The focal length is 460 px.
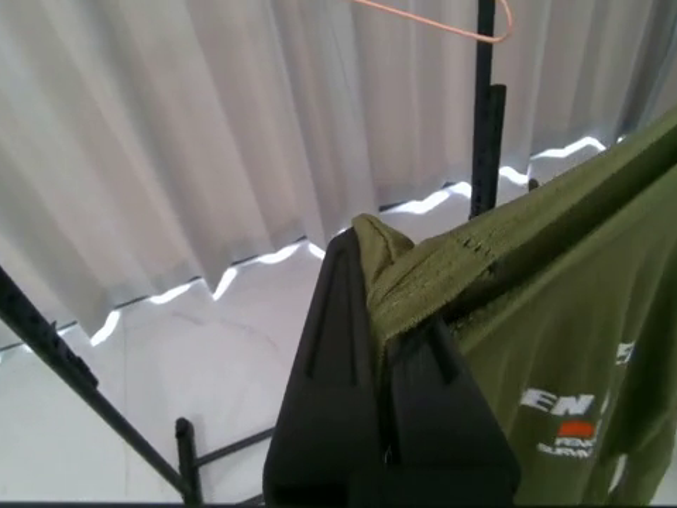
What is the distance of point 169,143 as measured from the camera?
1226mm

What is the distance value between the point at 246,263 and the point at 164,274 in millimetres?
272

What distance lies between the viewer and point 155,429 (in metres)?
1.155

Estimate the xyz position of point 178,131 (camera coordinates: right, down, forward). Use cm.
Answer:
(-43.6, -33.3, 122.2)

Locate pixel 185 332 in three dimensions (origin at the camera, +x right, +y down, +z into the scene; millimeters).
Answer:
(-474, 243, 1392)

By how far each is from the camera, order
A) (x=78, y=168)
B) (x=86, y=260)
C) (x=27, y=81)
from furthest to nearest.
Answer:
1. (x=86, y=260)
2. (x=78, y=168)
3. (x=27, y=81)

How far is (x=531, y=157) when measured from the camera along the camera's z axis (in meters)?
1.727

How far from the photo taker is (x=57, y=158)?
1141mm

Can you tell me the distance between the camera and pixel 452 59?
1.378m

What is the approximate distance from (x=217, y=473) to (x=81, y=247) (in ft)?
2.564

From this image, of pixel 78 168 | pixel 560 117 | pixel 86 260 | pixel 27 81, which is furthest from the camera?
pixel 560 117

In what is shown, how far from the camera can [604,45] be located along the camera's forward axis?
150.2 centimetres

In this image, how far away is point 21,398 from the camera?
4.227 feet

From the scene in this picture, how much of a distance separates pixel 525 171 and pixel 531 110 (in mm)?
244

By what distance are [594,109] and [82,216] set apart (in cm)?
175.1

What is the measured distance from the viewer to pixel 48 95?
1.045 meters

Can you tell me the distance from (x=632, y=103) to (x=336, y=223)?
1.115 m

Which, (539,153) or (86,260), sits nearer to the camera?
(86,260)

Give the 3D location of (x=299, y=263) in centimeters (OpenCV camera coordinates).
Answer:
(-13.1, 3.1, 155.1)

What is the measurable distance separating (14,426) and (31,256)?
481 millimetres

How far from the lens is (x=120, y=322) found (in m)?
1.467

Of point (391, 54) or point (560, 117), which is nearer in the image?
point (391, 54)

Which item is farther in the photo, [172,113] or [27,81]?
[172,113]
